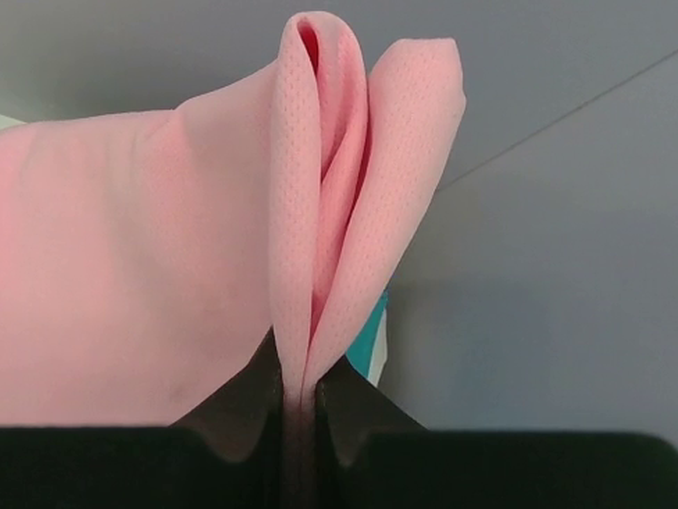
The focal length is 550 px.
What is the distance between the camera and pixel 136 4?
255mm

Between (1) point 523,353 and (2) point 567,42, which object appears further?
(1) point 523,353

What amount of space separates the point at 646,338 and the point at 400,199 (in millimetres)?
168

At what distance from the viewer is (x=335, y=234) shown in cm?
10.7

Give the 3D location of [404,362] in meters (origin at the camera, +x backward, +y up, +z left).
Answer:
(-0.377, -0.074, -0.045)

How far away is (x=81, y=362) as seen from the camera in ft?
0.615

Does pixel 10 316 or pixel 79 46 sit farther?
pixel 79 46

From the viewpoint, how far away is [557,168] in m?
0.294

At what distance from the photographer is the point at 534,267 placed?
0.291 metres

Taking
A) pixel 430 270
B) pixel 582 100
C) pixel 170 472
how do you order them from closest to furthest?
pixel 170 472 < pixel 582 100 < pixel 430 270

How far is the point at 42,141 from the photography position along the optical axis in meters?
0.220

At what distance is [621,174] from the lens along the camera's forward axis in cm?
25.6

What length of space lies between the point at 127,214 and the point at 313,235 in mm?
114

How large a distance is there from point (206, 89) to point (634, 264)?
23.8 centimetres

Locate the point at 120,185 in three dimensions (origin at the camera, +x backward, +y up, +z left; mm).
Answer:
(-195, 25, 80)

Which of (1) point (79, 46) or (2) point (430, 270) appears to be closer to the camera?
(1) point (79, 46)

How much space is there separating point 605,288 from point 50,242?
234 millimetres

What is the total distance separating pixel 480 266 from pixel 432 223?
0.070 meters

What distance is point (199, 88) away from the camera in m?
0.312

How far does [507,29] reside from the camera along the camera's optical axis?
24.5 cm

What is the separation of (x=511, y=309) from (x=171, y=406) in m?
0.192

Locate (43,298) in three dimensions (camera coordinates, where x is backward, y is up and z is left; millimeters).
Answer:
(-196, -16, 110)

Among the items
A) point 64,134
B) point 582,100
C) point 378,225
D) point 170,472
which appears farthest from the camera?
point 582,100
